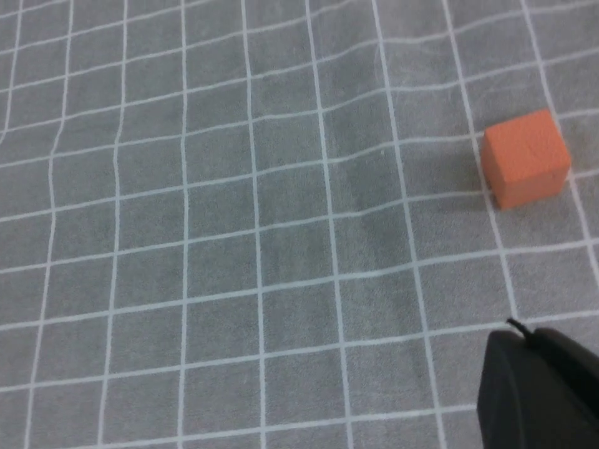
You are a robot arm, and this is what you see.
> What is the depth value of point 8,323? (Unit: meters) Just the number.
0.372
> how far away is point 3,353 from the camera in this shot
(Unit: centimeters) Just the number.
36.4
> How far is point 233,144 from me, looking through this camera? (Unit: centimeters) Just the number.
38.7
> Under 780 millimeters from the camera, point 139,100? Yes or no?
Yes.
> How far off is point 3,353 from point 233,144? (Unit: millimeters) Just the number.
201
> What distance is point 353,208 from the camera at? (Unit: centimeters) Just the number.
35.0
